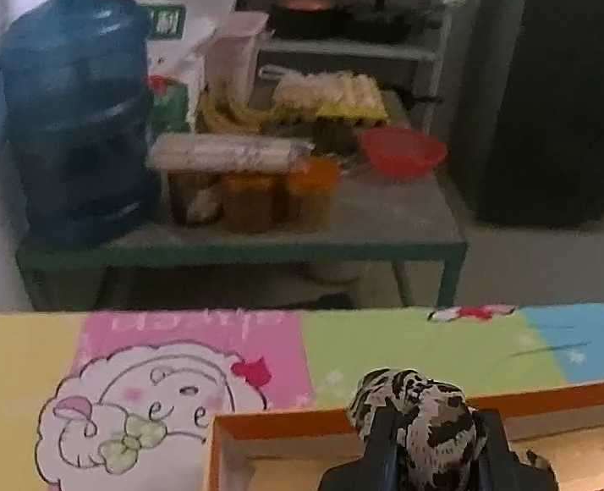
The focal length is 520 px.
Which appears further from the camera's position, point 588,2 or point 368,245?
point 588,2

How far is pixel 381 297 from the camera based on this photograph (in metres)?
1.40

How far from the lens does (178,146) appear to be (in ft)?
2.78

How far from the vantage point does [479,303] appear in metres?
1.50

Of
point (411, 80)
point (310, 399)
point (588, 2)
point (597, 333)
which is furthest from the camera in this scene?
point (411, 80)

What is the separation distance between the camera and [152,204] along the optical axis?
89.3 centimetres

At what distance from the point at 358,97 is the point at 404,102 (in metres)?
0.62

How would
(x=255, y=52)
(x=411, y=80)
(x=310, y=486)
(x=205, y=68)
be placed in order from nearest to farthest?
(x=310, y=486), (x=205, y=68), (x=255, y=52), (x=411, y=80)

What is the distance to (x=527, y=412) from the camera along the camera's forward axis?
191 mm

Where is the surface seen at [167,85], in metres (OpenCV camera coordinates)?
(-0.293, -0.330, 1.038)

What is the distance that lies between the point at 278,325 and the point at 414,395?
6.59 inches

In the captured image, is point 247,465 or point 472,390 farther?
point 472,390

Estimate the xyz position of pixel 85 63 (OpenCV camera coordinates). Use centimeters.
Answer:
(-34.0, -26.9, 70.8)

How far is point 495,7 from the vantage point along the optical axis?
163.3 centimetres

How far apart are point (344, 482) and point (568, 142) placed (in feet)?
6.16

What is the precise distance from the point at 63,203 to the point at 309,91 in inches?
25.72

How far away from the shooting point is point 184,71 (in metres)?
1.08

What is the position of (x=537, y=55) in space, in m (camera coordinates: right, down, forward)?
(0.726, -0.636, 1.494)

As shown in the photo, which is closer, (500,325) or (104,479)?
(104,479)

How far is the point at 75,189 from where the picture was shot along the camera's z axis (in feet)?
2.65

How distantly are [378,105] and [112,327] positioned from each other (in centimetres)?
109.7

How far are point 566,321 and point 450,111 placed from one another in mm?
1913

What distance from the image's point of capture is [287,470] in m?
0.19
